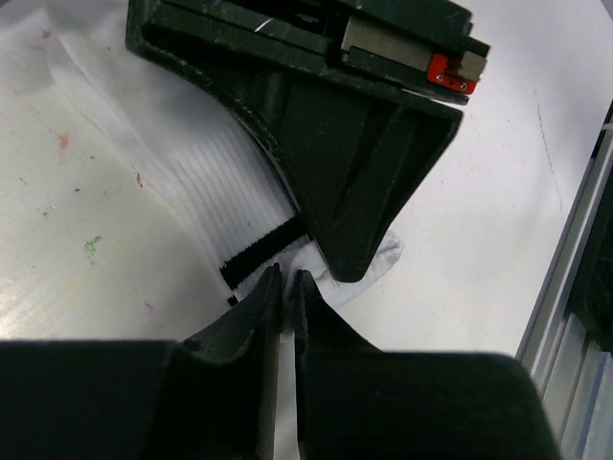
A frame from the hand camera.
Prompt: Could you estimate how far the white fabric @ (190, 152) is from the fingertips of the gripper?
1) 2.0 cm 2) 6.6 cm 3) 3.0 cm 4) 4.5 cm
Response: 2) 6.6 cm

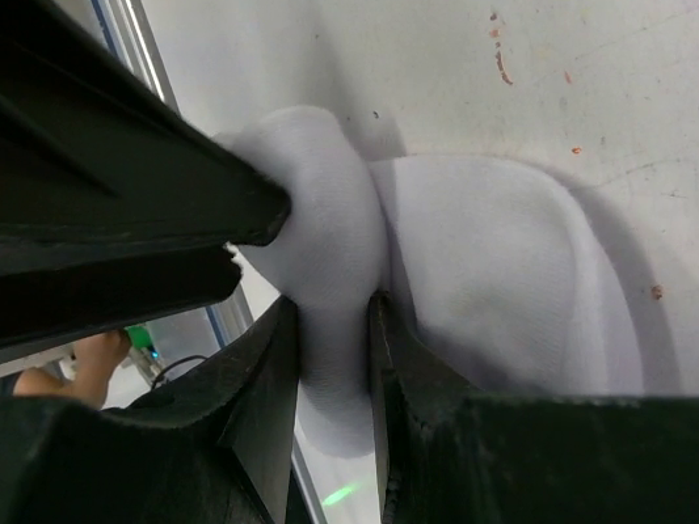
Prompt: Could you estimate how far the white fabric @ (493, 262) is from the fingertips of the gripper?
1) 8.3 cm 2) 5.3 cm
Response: 2) 5.3 cm

